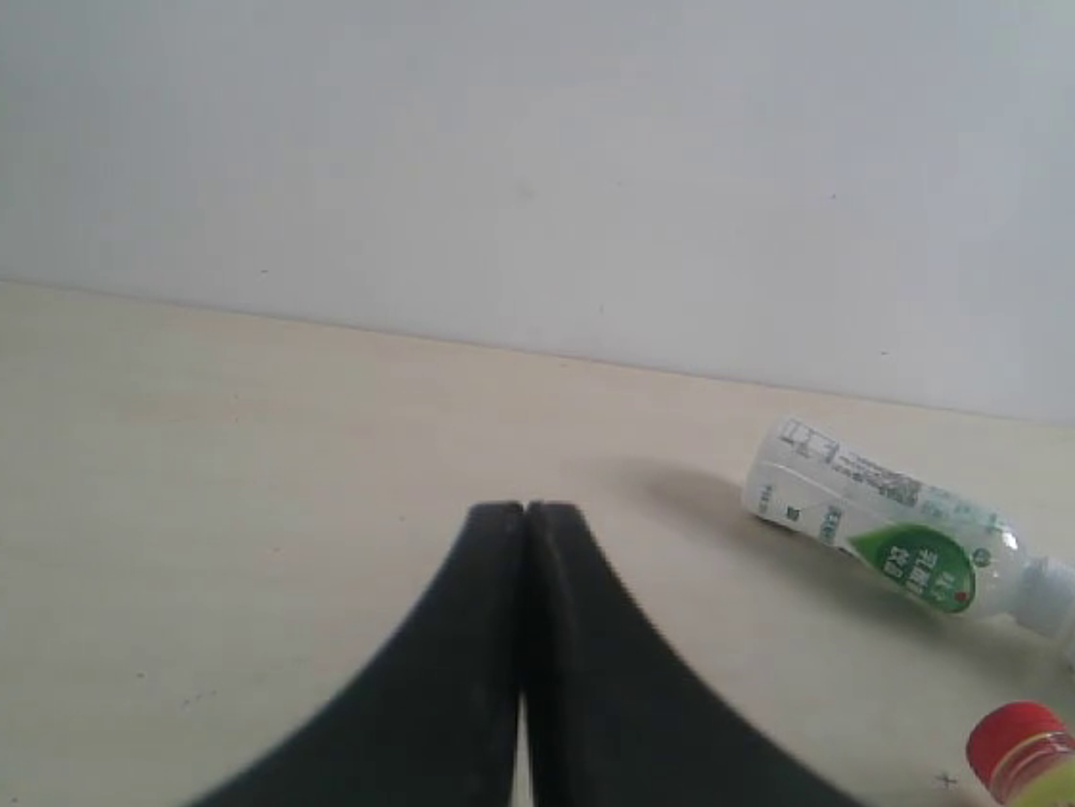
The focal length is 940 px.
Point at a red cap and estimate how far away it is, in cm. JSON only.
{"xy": [1020, 721], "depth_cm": 38.0}
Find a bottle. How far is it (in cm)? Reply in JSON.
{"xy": [939, 545], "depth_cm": 51.2}
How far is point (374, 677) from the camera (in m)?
0.077
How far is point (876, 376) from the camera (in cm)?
79.7
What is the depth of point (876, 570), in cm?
53.3
